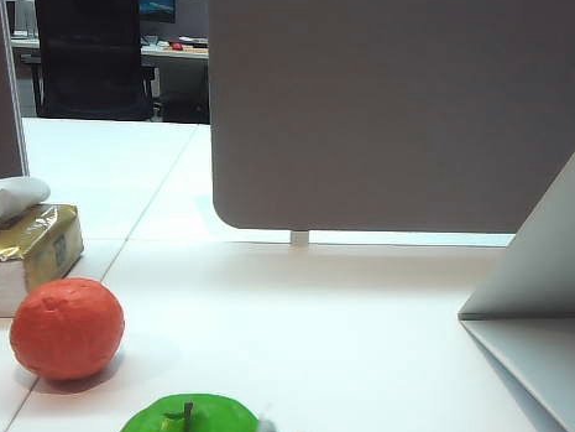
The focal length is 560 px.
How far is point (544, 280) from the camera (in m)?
0.47
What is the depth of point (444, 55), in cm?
60.4
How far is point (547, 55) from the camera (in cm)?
61.5
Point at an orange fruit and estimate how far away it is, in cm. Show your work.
Location: (68, 324)
Edges: (66, 279), (66, 379)
Apparent size = 379 - 279 = 100 px
Actual size ≈ 6.9 cm
Distance = focal length * actual size / apparent size = 560 * 6.9 / 100 = 38.6 cm
